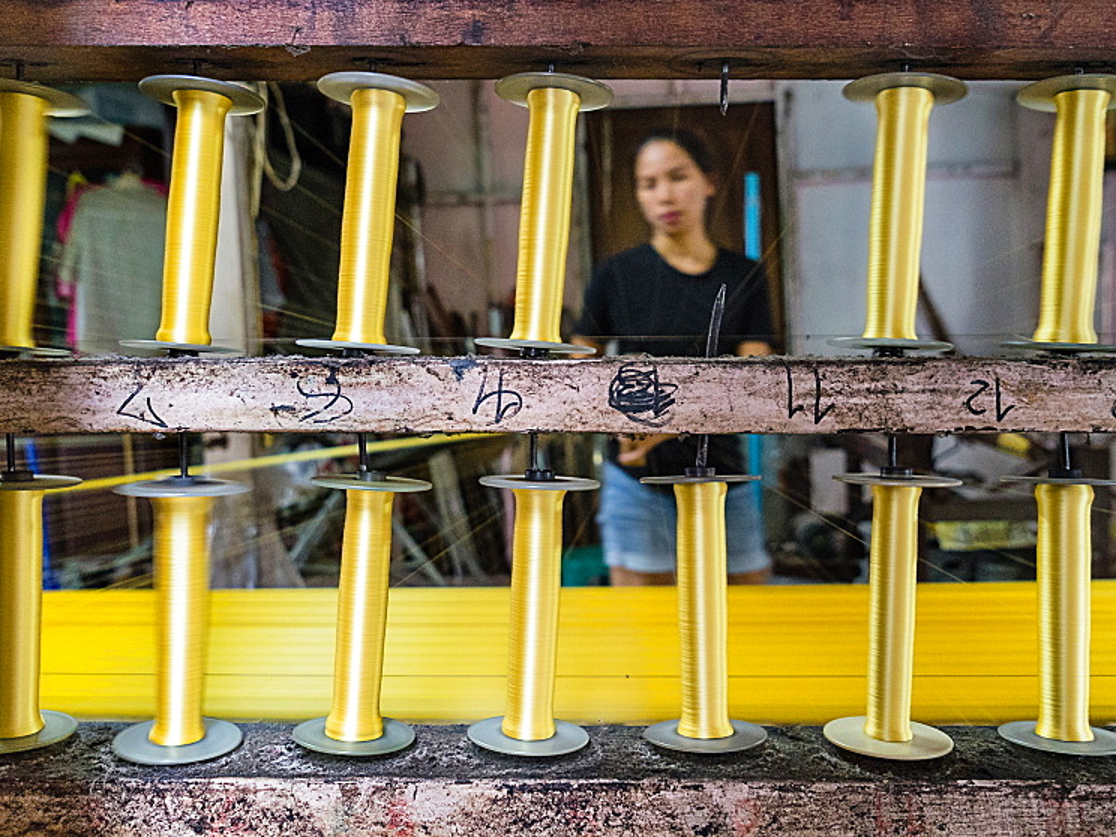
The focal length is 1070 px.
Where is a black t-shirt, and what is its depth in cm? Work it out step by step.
Location: (677, 327)
Endpoints: (647, 243), (719, 471)
Size in pixels = sqrt((719 - 647)^2 + (471 - 243)^2) = 239 px
True size ≈ 50.4 cm
Distance from the camera = focal length * true size / size in pixels = 1070 * 50.4 / 239 = 225.6 cm
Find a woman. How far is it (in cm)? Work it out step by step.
Location: (674, 327)
Endpoints: (669, 579), (678, 134)
Size in pixels = sqrt((678 - 669)^2 + (579 - 134)^2) = 445 px
True size ≈ 95.0 cm
Distance from the camera = focal length * true size / size in pixels = 1070 * 95.0 / 445 = 228.4 cm
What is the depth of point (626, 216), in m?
2.286
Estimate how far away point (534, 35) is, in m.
1.227
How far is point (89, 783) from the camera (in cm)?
123.6
